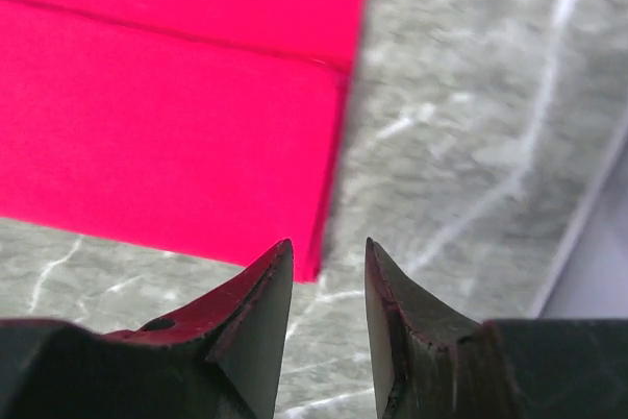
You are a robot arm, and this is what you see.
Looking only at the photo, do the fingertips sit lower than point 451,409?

no

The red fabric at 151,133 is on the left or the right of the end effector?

left

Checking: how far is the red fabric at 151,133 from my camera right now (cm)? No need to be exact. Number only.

18

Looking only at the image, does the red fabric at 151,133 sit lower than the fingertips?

no

